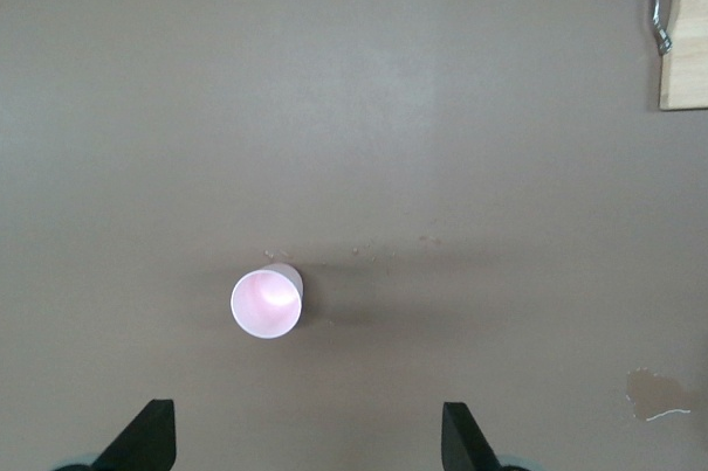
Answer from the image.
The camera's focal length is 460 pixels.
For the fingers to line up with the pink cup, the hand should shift 7.8 centimetres to the left.
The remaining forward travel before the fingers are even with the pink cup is 38.7 centimetres.
